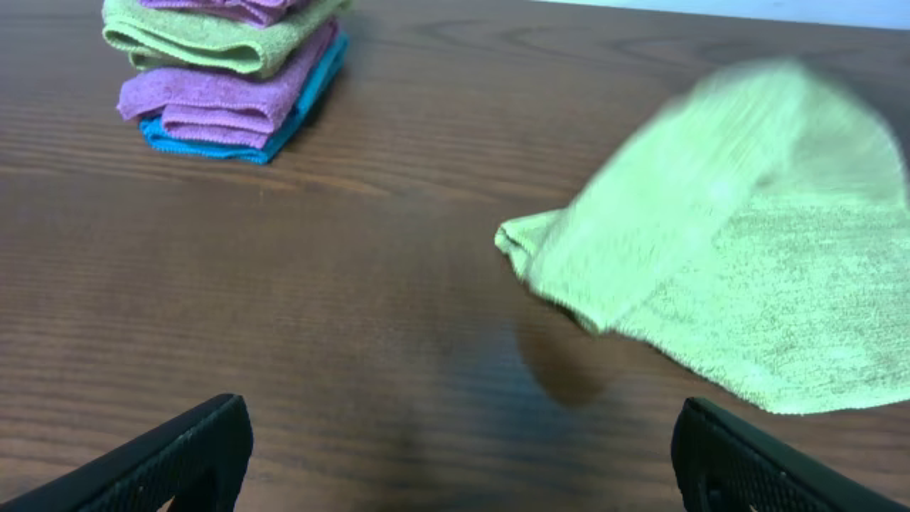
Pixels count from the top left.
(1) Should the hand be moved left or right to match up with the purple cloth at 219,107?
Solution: Should be left.
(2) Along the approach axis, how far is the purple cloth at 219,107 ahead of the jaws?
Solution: The purple cloth at 219,107 is 0.242 m ahead.
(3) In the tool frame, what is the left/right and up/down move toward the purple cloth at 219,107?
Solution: It's 0.157 m to the left and 0.028 m up in the gripper's frame.
